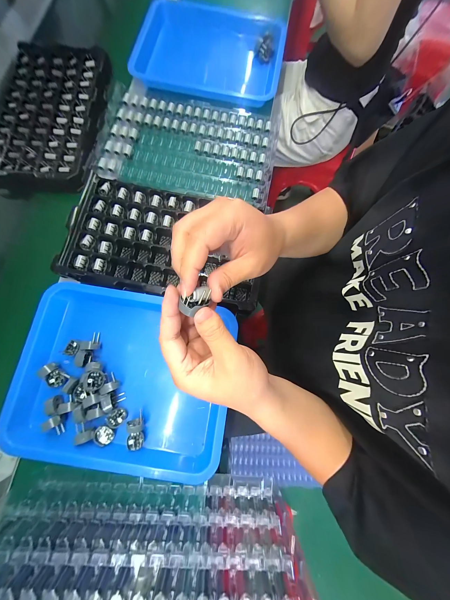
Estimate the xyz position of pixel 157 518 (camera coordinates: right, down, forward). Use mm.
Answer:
(-87, 280, 263)

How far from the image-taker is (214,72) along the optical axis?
0.626 m

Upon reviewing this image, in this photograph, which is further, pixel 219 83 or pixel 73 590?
pixel 219 83

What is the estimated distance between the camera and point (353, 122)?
2.084ft

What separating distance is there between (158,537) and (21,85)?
0.879m

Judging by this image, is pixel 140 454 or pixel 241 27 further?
pixel 241 27

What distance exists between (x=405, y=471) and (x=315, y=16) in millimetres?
1996

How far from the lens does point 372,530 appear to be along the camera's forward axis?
0.218 meters

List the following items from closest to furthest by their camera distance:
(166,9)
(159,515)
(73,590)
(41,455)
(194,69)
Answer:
(73,590) → (159,515) → (41,455) → (166,9) → (194,69)

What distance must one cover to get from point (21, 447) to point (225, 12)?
967 millimetres

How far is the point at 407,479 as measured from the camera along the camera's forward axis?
0.182 m

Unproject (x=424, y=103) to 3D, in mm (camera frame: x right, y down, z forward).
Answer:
(1015, -1002, 1051)

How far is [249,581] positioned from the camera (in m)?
0.213

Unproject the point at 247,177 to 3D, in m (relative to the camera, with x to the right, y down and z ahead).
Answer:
(0.046, -0.254, 0.427)

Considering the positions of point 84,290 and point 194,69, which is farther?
point 194,69

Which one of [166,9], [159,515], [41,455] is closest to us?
[159,515]

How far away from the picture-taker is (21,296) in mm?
1021

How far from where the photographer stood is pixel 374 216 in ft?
0.878

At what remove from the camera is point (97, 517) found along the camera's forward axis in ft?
0.845

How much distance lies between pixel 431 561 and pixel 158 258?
47.8 cm

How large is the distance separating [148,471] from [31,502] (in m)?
0.150

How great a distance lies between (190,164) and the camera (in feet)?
1.420

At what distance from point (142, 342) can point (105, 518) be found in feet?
0.761
